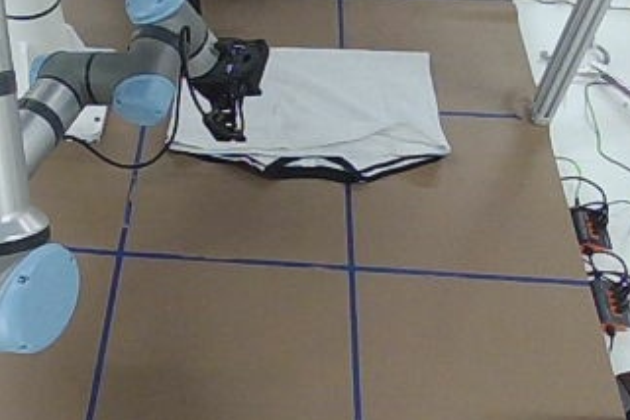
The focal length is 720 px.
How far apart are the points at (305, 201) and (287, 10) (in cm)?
57.7
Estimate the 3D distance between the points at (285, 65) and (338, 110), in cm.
16.4
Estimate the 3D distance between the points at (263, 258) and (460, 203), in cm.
38.5
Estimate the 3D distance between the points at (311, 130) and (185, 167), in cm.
25.7
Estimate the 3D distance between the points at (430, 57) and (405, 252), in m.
0.53
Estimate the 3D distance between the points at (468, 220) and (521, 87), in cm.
38.9
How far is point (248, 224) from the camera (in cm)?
129.5
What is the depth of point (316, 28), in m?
1.62
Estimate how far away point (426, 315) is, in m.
1.19
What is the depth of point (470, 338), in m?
1.16
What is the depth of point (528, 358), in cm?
113.7
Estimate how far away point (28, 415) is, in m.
1.08
